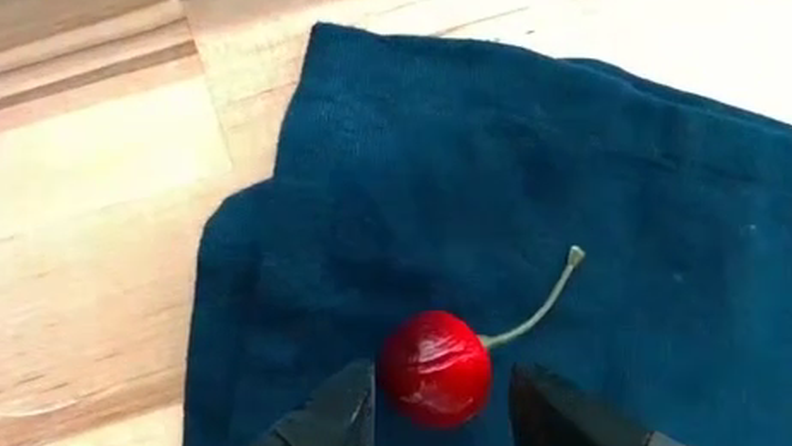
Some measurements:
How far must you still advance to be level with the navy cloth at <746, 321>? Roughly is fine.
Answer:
About 2 cm.
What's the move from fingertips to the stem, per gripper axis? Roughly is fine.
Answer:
Right 1 cm, up 1 cm, forward 1 cm.
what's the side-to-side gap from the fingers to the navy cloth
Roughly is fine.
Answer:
Right 7 cm.
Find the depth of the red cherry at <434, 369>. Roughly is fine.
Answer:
About 10 cm.
